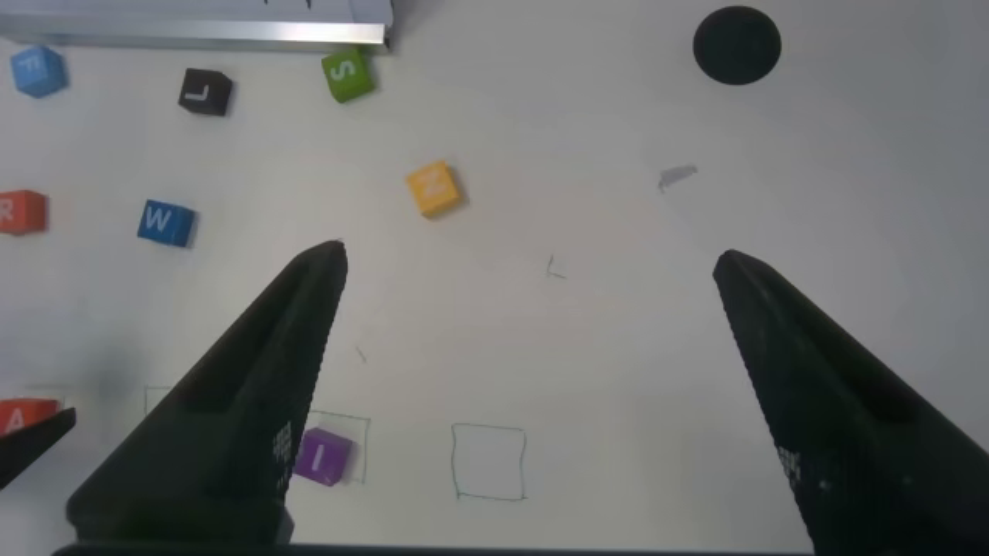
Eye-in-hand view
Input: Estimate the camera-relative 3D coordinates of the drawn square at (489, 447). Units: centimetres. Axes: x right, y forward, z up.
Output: (-0.1, 33.9, -11.0)
